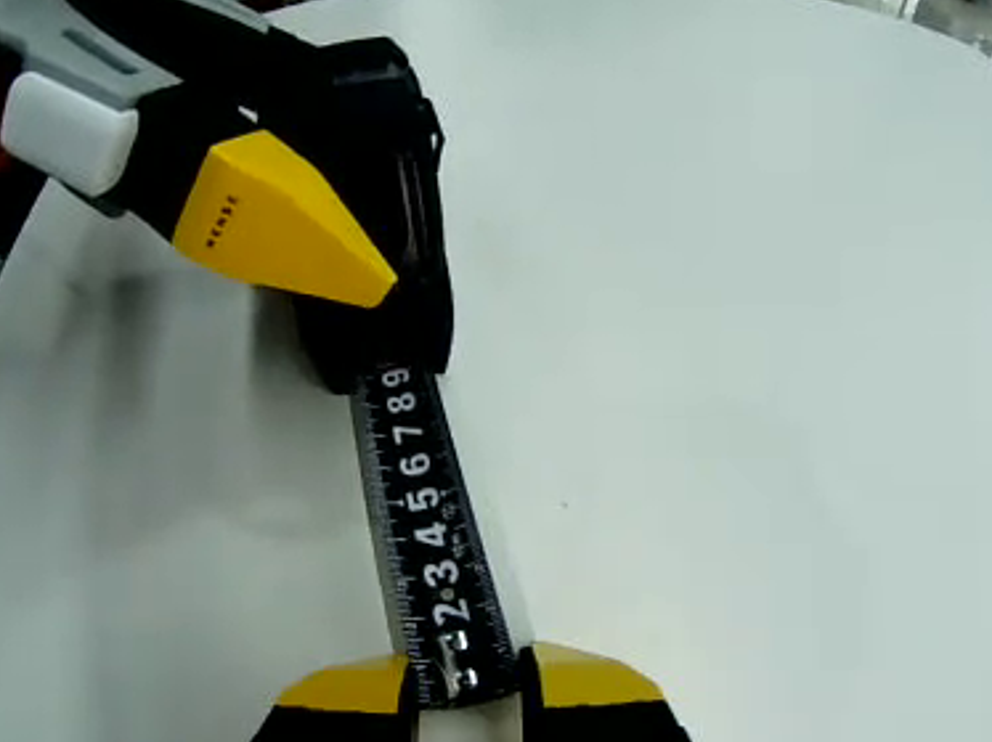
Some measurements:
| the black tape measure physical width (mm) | 24 |
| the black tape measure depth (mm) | 122 |
